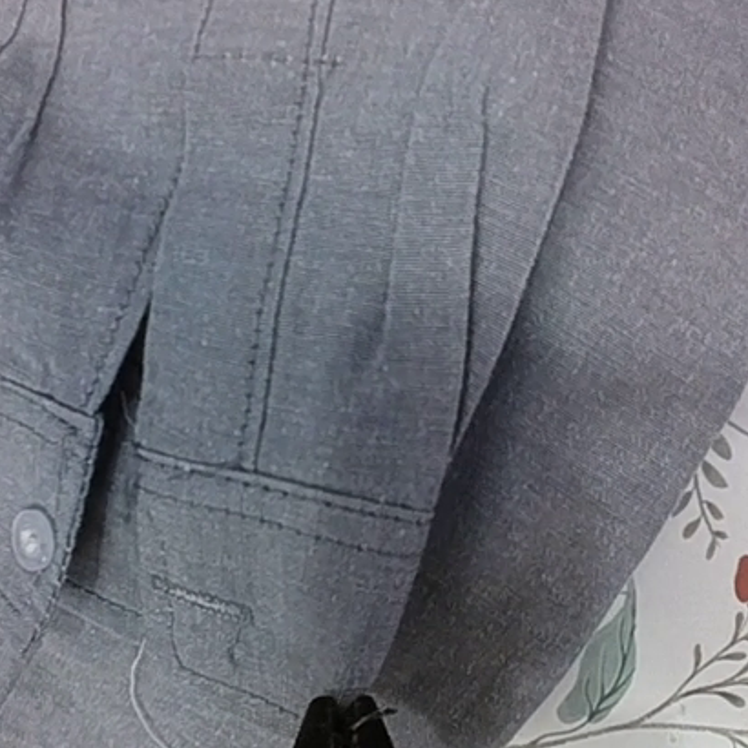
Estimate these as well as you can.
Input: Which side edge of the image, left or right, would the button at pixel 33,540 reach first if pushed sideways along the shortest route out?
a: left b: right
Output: a: left
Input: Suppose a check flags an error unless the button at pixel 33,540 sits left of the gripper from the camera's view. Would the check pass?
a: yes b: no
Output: a: yes
